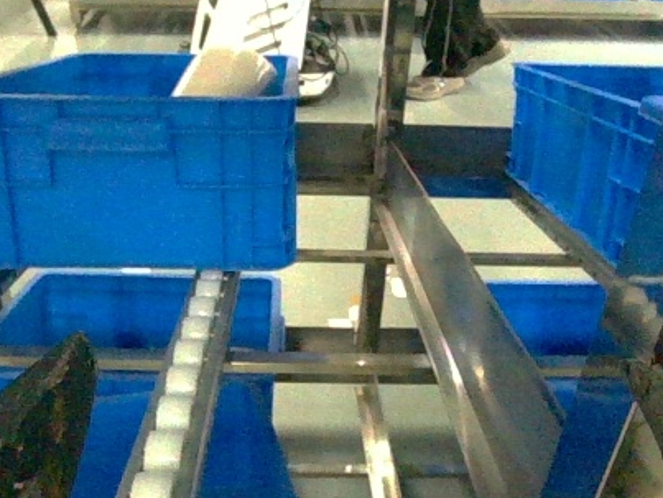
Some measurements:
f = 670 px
Is the blue crate near (122,161) farther from the camera than the point at (548,147), or is it the other way around?
The point at (548,147).

Please estimate how far the point at (71,306) lies from the blue crate near (122,161). A rough figure will do.
0.62 m.

How much further from the camera does the point at (71,306) appear to be than the point at (398,184)? A rough figure will do.
0.25 m.

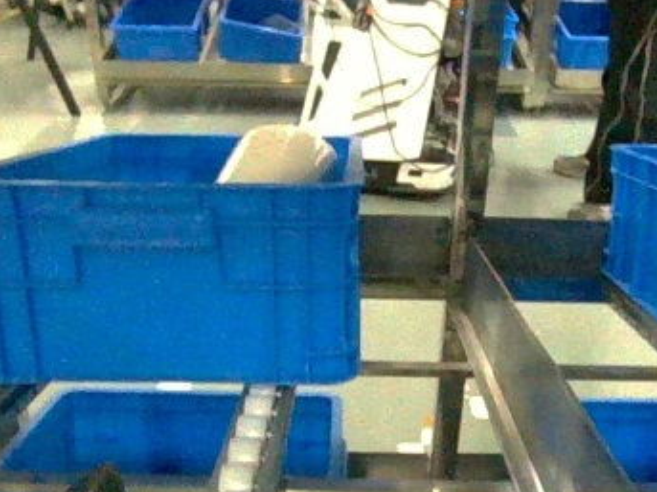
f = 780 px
Is the point at (167,257) farther from the camera than the point at (615,205), or is it the other way around?
The point at (615,205).

Please estimate how far the point at (167,257) lies from the point at (52,286). A rough figure will do.
0.09 m.

How much further from the camera does the point at (45,433) appear to be than the point at (52,286)? A rough figure will do.
0.45 m.

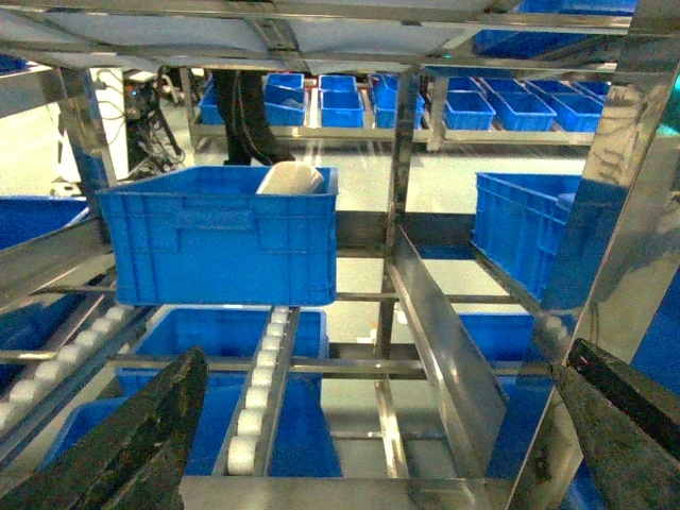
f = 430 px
Is the blue bin near (219,240) farther from the camera than the point at (269,369), or is it the other way around?
The blue bin near (219,240).

Please estimate how far the point at (392,175) lies from the blue bin near (219,240). A rough figure will do.
0.48 m.

How much further from the camera does the point at (410,222) appear to be than the point at (461,444)? A rough figure will do.
0.57 m.

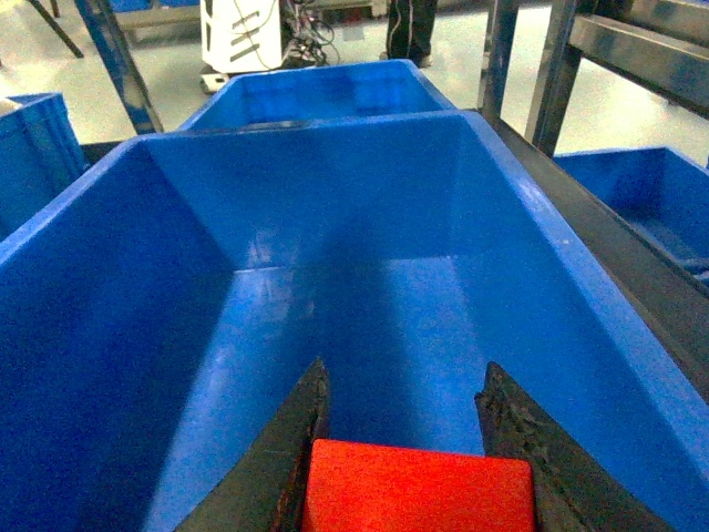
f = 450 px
Is the small bright red plastic cube near (415,489) farther from the camera than the large blue plastic crate near (334,254), or is it the other way around?
The large blue plastic crate.

Please estimate how far the large blue plastic crate near (334,254) lies from the small bright red plastic cube near (415,489). A rough figure will do.
0.47 m.

